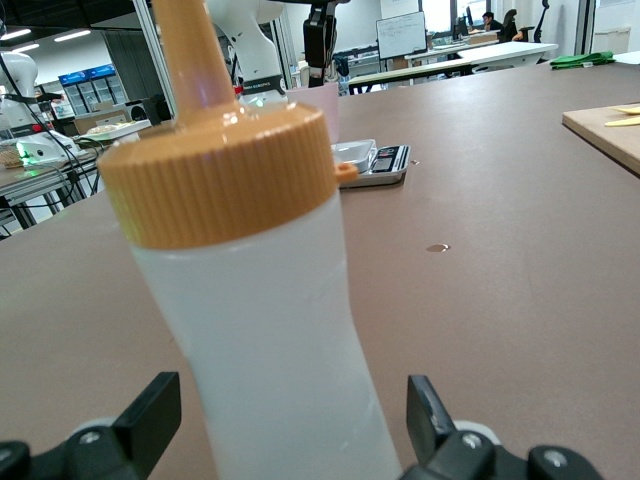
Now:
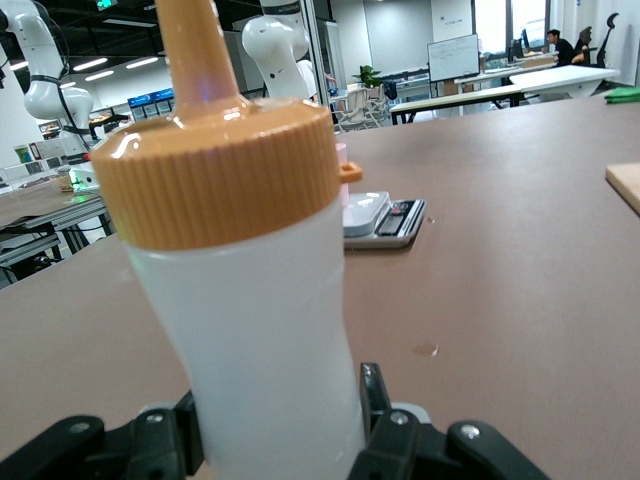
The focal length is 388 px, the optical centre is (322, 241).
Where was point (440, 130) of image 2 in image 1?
[402, 96]
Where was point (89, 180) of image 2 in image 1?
[40, 153]
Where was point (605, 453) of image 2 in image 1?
[598, 290]
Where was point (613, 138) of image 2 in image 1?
[562, 95]
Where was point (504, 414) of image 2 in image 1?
[517, 279]
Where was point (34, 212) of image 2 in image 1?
out of view
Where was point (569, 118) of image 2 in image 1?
[520, 82]
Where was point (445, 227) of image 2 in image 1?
[430, 166]
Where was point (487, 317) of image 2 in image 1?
[486, 222]
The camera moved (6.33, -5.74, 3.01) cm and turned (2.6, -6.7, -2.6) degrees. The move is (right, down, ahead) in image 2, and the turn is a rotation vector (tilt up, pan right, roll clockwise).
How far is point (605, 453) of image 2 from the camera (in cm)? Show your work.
Same point in image 1: (598, 290)
Lens distortion: small
Corrected for the turn = (598, 290) rotated by (-2.6, 6.7, 2.6) degrees = (672, 329)
Parallax in y = 329 - 453 = -124 px
Pixels from centre = 329 - 241 = 88 px
Depth = (focal length × move down - pixels from centre × move ahead) / parallax = (388 × (-5.74) - 88 × 3.01) / (-124) = (-2227.12 - 264.88) / (-124) = -2492 / (-124) = 20.1 cm
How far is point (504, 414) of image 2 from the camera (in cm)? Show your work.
Same point in image 1: (517, 279)
Lens distortion: small
Corrected for the turn = (517, 279) rotated by (-2.6, 6.7, 2.6) degrees = (577, 311)
Parallax in y = 311 - 414 = -103 px
Pixels from centre = 311 - 241 = 70 px
Depth = (focal length × move down - pixels from centre × move ahead) / parallax = (388 × (-5.74) - 70 × 3.01) / (-103) = (-2227.12 - 210.7) / (-103) = -2437.82 / (-103) = 23.7 cm
